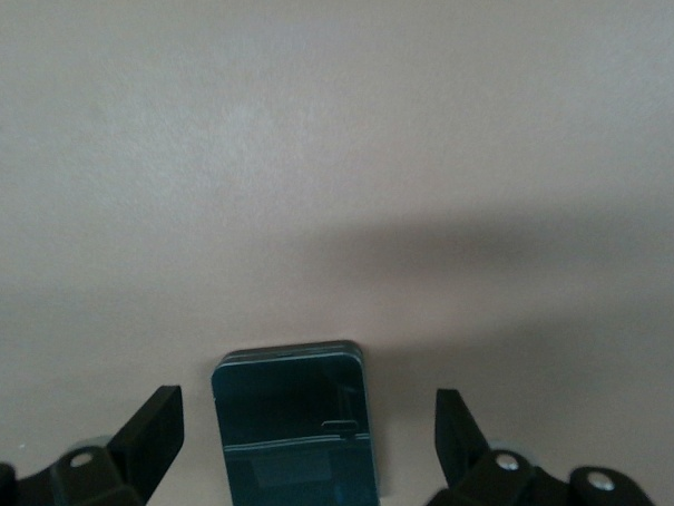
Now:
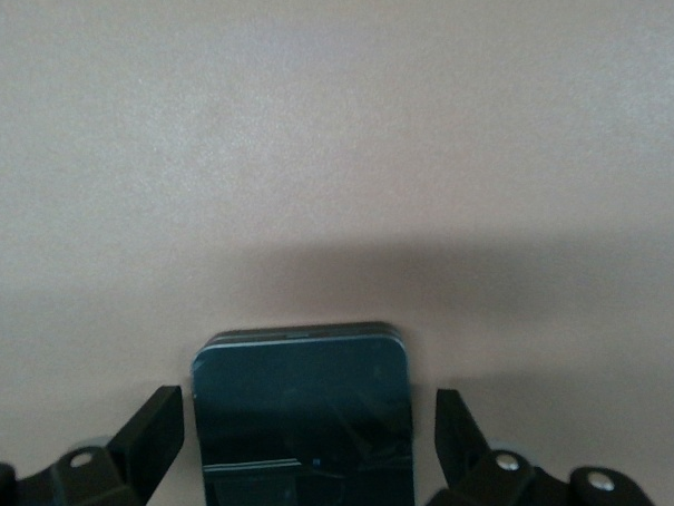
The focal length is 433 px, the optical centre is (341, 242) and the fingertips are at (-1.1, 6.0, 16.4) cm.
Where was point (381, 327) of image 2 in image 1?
[348, 345]
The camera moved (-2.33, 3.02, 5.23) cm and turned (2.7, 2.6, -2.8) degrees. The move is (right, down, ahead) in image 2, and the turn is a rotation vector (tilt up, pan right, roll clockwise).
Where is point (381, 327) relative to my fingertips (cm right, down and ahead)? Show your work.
Same point in image 1: (348, 345)
Lens distortion: small
With the camera's turn undone = (348, 345) rotated by (-2.7, -2.6, 2.8) degrees = (323, 367)
Shift in x = 323 - 381 = -58 px
Pixels from centre = 323 - 341 = -18 px
Depth = (focal length * move right - pixels from centre * move ahead) / shift = (433 * (-2.33) - (-18) * 5.23) / (-58) = (-1008.89 - (-94.14)) / (-58) = -914.75 / (-58) = 15.8 cm
Right of the camera = (x - centre x) * depth / focal length = (381 - 341) * 15.8 / 433 = 1.5 cm
Down from the camera = (y - centre y) * depth / focal length = (327 - 242) * 15.8 / 433 = 3.1 cm
From the fingertips = (right, down, depth) - fingertips = (1.5, 3.1, 15.8) - (-1.1, 6.0, 16.4) = (2.6, -2.9, -0.6) cm
If I closed now, would that point be between the fingertips? no
